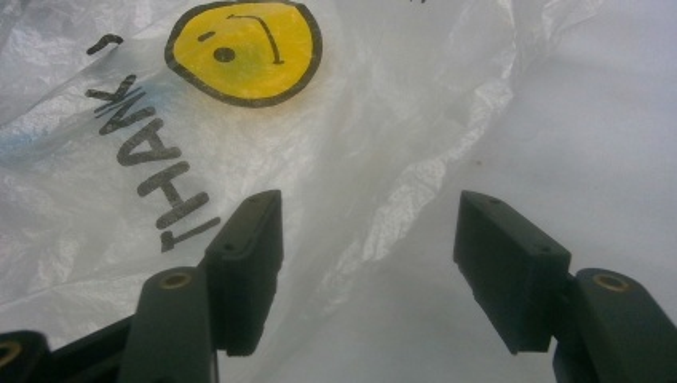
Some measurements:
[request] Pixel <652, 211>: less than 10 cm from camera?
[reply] No
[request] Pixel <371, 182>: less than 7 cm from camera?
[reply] No
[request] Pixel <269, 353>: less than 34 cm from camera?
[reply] Yes
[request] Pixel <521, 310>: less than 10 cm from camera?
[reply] Yes
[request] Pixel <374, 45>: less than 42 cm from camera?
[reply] Yes
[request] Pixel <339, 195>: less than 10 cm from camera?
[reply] No
